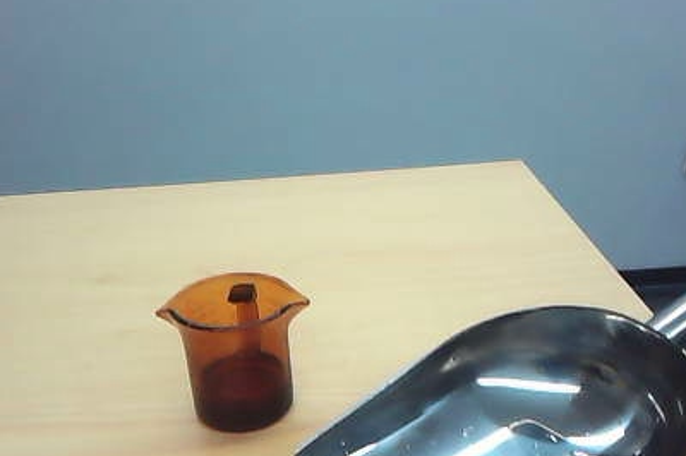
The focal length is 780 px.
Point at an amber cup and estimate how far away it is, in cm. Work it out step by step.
Position in the image: (249, 400)
Edge pixels: (220, 276), (277, 419)
Span in pixels = sqrt((277 - 220)^2 + (419 - 276)^2) = 154 px
Actual span ≈ 7.9 cm
Depth = focal length * actual span / span in pixels = 780 * 7.9 / 154 = 40.0 cm
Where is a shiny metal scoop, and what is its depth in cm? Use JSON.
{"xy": [542, 417], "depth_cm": 34.6}
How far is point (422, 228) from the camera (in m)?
0.60
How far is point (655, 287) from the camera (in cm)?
202.3
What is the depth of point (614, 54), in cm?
174.4
